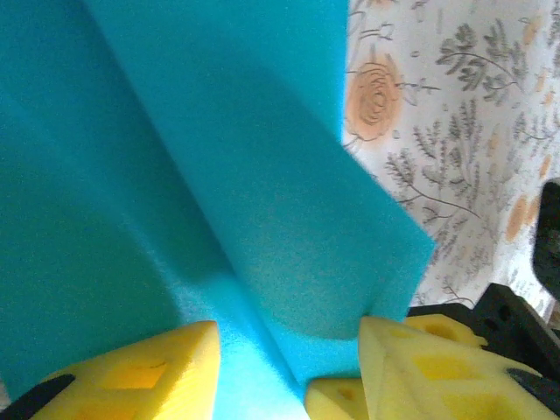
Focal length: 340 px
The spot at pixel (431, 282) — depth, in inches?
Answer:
7.7 in
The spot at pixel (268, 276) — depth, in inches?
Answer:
3.8 in
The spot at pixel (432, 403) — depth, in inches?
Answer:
2.1 in
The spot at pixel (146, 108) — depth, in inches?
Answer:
2.9 in
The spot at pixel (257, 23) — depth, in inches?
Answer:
3.2 in
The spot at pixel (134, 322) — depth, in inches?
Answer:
3.3 in
